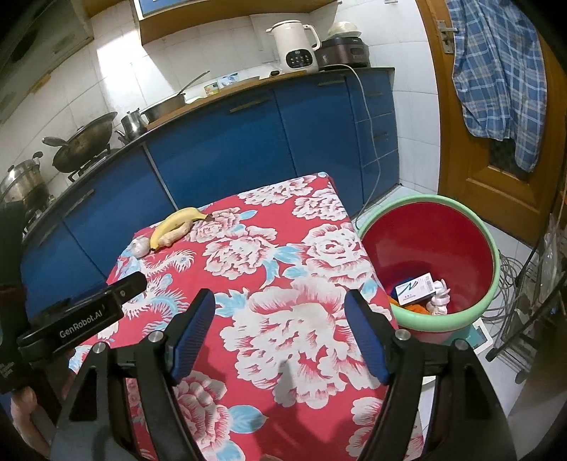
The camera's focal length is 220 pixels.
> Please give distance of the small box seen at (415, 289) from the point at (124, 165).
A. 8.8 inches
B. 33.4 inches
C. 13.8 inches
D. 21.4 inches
B
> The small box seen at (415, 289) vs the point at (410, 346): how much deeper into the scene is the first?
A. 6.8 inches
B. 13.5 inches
B
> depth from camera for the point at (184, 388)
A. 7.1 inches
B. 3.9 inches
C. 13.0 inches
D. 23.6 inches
A
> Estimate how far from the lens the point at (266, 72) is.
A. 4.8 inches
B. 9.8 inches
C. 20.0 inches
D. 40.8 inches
D
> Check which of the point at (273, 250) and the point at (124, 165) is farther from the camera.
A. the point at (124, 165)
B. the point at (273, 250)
A
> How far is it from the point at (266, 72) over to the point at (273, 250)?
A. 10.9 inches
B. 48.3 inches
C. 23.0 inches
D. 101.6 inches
B
